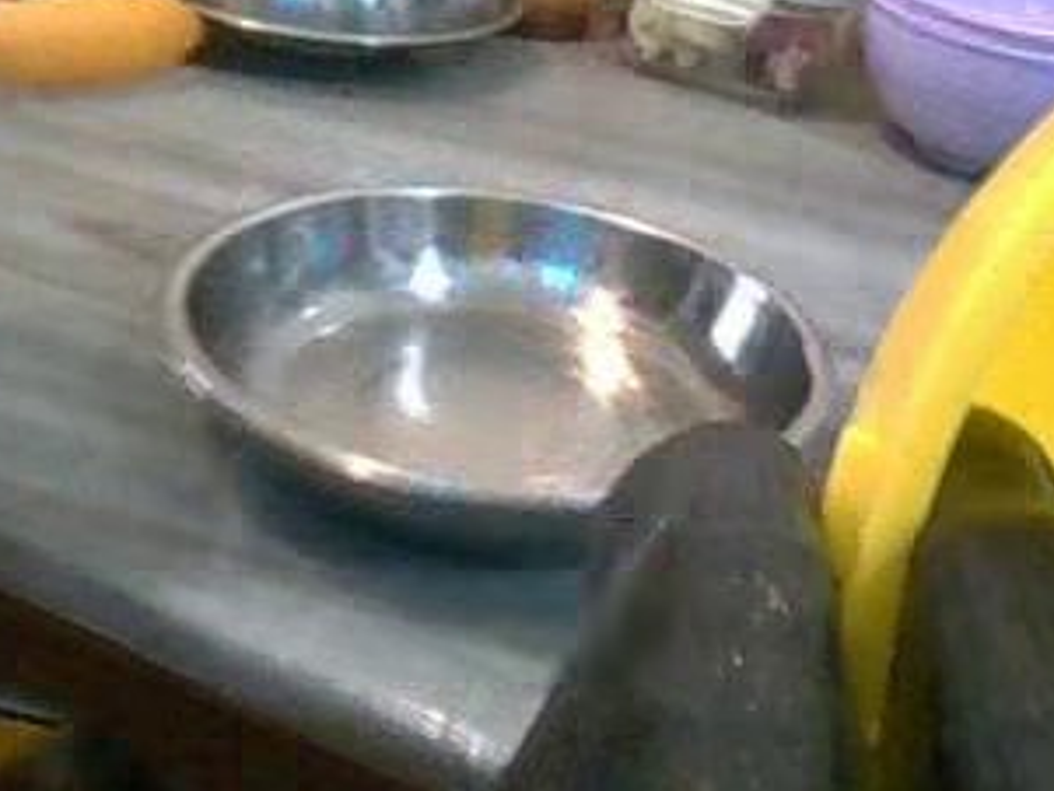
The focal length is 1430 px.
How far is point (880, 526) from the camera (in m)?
0.075
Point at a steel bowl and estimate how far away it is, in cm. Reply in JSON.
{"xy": [460, 358], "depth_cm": 39.4}
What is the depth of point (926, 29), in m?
0.597
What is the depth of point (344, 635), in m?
0.307
